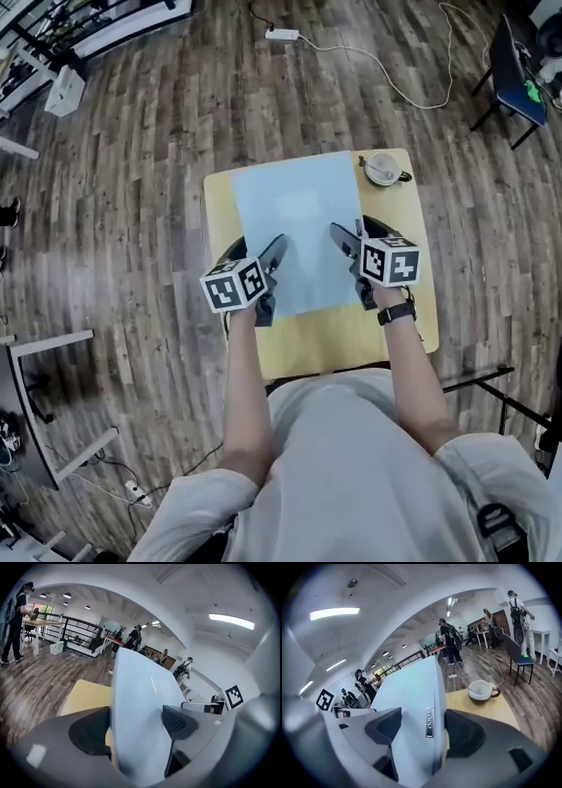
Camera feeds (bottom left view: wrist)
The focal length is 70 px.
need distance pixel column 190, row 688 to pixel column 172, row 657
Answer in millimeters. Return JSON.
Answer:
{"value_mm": 2344}
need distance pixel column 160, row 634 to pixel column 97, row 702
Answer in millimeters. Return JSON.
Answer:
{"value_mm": 6751}
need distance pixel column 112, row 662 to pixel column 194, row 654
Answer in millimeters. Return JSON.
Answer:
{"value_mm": 3756}
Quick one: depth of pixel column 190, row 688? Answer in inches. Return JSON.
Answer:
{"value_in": 96.9}
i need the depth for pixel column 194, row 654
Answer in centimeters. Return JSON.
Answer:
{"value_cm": 256.0}
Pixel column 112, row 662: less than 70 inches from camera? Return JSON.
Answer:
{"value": false}
